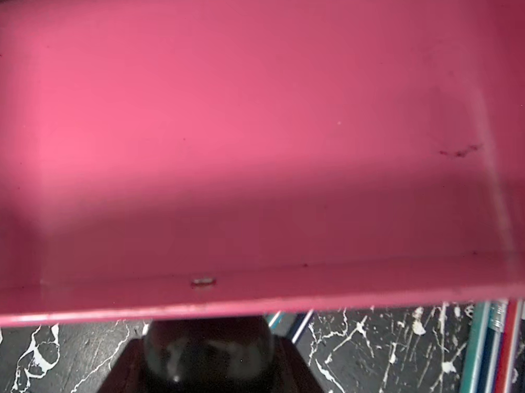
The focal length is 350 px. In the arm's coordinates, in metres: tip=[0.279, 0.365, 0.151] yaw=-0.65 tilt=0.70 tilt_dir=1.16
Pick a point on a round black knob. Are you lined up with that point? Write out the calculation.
Round black knob: pixel (209, 360)
Spot straight below the gripper: (212, 355)
Gap right in the image ≈ 0.004 m
Gap up in the image ≈ 0.005 m
Image right, in the arm's axes = (cos(yaw), sin(yaw)) = (cos(-0.65), sin(-0.65)) = (0.796, -0.605)
Image up, in the arm's axes = (-sin(yaw), cos(yaw)) = (0.605, 0.796)
Move = gap right × image right + gap up × image up = 0.004 × (0.796, -0.605) + 0.005 × (0.605, 0.796) = (0.006, 0.002) m
New position = tip + move = (0.279, 0.365) + (0.006, 0.002) = (0.285, 0.367) m
Length of the move = √(0.006² + 0.002²) = 0.006 m
Lined up (within 0.02 m)? 0.006 < 0.02, so yes
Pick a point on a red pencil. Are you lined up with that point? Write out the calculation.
Red pencil: pixel (513, 316)
Spot straight below the gripper: (212, 355)
Gap right in the image ≈ 0.142 m
Gap up in the image ≈ -0.010 m, ignoring height (the point only appears above the landing spot because of the viewpoint)
Image right, in the arm's axes = (cos(yaw), sin(yaw)) = (cos(-0.65), sin(-0.65)) = (0.796, -0.605)
Image up, in the arm's axes = (-sin(yaw), cos(yaw)) = (0.605, 0.796)
Move = gap right × image right + gap up × image up = 0.142 × (0.796, -0.605) + (-0.010) × (0.605, 0.796) = (0.107, -0.094) m
New position = tip + move = (0.279, 0.365) + (0.107, -0.094) = (0.386, 0.271) m
Length of the move = √(0.107² + (-0.094)²) = 0.142 m
Lined up (within 0.02 m)? 0.142 ≥ 0.02, so no
